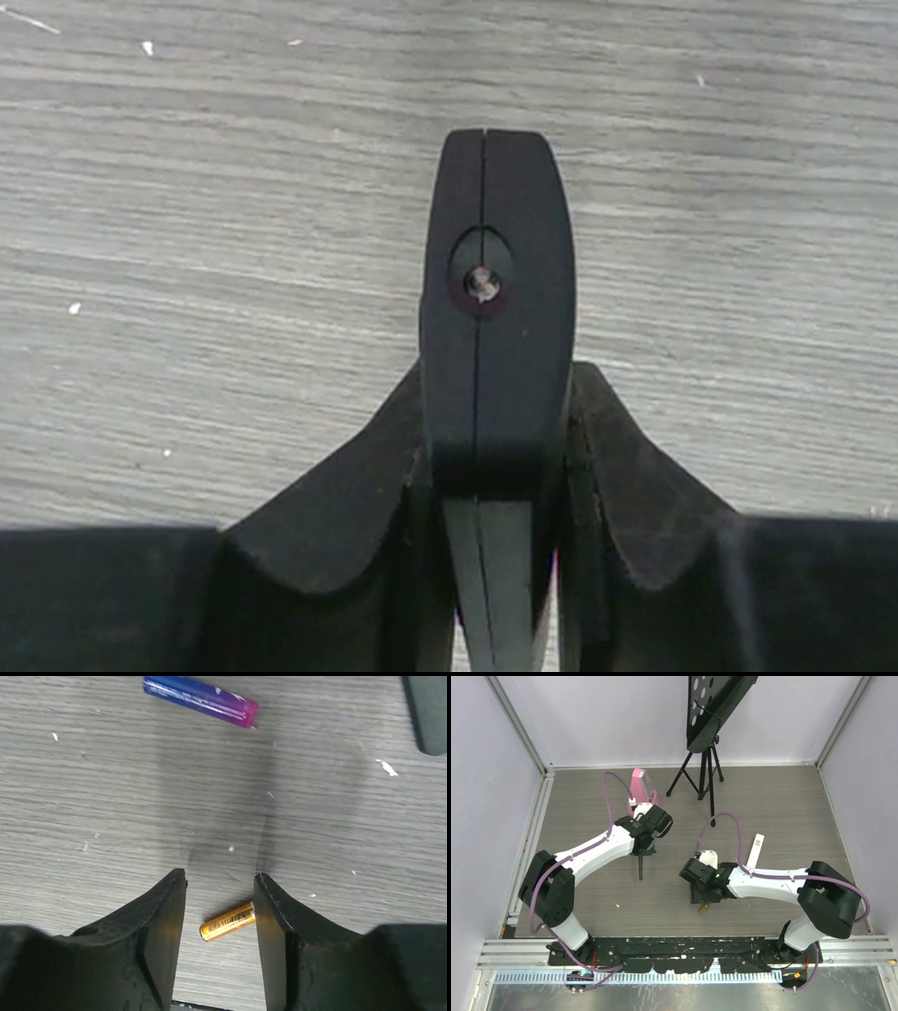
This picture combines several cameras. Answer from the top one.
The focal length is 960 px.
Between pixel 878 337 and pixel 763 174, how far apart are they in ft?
0.155

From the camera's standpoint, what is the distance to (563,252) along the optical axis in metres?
0.086

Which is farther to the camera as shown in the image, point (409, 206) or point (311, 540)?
point (409, 206)

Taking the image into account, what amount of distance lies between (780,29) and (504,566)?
5.80 inches

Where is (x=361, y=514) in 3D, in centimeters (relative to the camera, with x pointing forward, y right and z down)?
(8.7, -0.7, 1.6)

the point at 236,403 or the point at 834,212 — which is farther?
the point at 236,403

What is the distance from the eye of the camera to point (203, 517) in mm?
275

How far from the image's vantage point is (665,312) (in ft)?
0.736

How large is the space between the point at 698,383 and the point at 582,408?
0.120m

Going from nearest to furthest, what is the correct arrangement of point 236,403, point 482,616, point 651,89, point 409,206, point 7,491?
1. point 482,616
2. point 651,89
3. point 409,206
4. point 236,403
5. point 7,491

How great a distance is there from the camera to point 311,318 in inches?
9.65

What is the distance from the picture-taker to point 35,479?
0.927 ft

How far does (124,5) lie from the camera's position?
0.742ft

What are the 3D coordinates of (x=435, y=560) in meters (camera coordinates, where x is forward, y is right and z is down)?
(0.096, -0.001, 0.022)

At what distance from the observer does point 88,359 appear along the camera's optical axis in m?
0.264

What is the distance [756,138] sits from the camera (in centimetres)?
20.5

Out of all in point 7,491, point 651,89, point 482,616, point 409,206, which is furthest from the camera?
point 7,491

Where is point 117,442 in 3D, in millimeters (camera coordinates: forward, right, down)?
(272, -90, 28)

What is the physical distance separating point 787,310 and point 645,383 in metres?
0.038

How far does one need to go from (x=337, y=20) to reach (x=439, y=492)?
0.155 meters

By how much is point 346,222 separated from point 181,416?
7.4 centimetres

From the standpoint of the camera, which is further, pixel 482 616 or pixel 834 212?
pixel 834 212

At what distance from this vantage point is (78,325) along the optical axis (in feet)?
0.855
